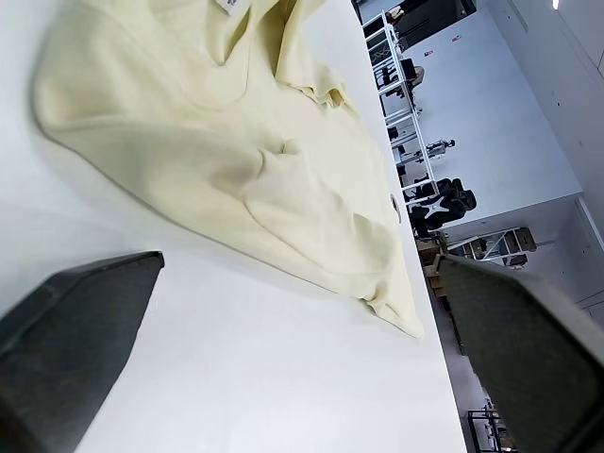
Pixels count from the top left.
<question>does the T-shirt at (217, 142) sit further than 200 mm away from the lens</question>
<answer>no</answer>
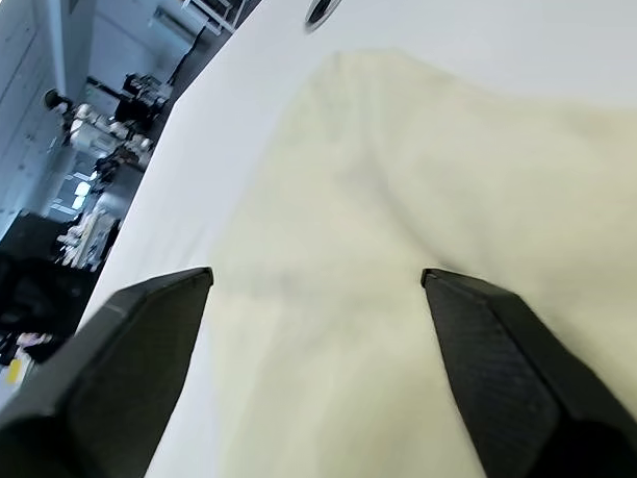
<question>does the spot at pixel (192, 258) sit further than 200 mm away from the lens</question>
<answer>yes</answer>
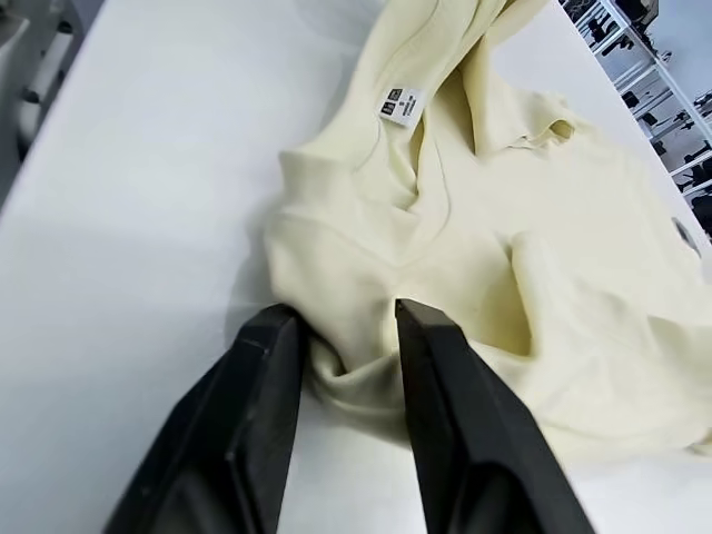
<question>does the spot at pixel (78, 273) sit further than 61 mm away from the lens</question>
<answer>yes</answer>
